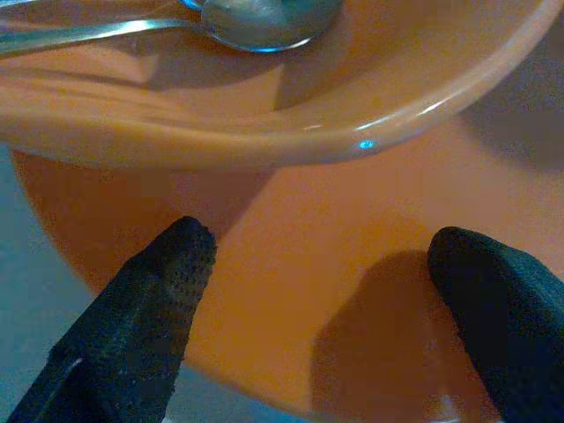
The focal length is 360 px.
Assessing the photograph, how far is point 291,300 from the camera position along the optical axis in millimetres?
95

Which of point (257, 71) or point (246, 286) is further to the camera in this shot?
point (257, 71)

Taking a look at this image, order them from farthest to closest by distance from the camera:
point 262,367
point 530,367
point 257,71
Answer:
1. point 257,71
2. point 262,367
3. point 530,367

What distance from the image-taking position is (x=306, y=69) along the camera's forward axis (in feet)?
0.396

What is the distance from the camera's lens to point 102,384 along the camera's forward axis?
0.186 ft

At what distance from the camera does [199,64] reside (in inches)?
4.72

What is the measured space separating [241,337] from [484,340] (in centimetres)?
5.5

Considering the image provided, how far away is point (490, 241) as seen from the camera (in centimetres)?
8.1

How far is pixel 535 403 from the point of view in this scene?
0.206 feet

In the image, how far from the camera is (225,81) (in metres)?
0.119

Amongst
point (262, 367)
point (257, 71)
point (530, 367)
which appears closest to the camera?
point (530, 367)

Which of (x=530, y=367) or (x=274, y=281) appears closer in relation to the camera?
(x=530, y=367)

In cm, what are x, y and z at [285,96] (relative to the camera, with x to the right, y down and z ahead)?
(0.0, -3.8, 11.6)

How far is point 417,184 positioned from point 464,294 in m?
0.038

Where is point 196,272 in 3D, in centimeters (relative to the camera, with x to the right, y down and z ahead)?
(-2.2, 1.4, 8.6)

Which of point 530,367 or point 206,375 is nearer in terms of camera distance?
point 530,367

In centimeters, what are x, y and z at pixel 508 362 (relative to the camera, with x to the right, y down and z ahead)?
(4.3, 2.9, 6.9)

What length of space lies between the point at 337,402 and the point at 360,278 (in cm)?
3.1

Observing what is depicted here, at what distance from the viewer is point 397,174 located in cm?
10.9

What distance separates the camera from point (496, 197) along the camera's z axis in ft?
0.365
